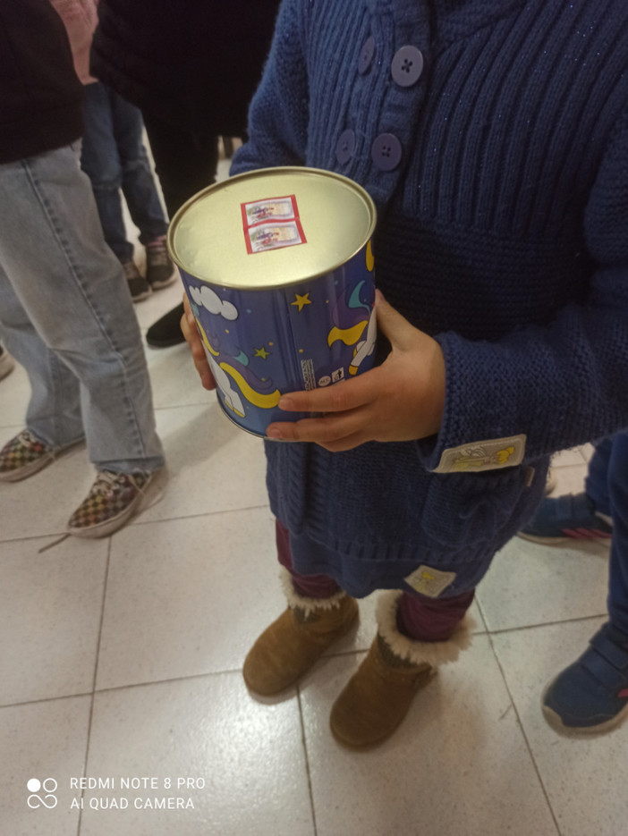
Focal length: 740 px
**Question:** which is nearer, the large metal tin located at (278, 285) or the small label tag on sweater located at (483, 455)
**Answer:** the large metal tin

**Question:** which is nearer, the checkered slip-on shoe located at (110, 503) or the tan suede boot located at (389, 679)
**Answer:** the tan suede boot

**Question:** which is nearer, the blue sneaker with red stripe located at (567, 521) or point (436, 356)
**Answer:** point (436, 356)

**Question:** which is nearer, point (511, 314) or point (181, 434)
**Answer:** point (511, 314)

**Question:** Estimate how far from the lens point (587, 692) is.
**Answer:** 88 cm

